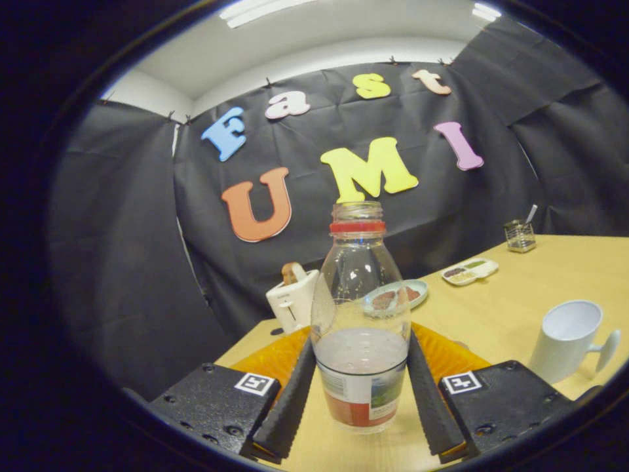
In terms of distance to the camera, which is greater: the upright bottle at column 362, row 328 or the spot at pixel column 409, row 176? the spot at pixel column 409, row 176
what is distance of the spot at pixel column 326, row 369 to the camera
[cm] 9.6cm
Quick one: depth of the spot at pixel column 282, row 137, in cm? 89.3cm
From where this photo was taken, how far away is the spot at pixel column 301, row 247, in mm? 812mm
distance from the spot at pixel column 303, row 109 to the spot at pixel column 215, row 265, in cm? 92.5cm
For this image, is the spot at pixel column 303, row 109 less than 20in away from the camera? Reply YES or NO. NO
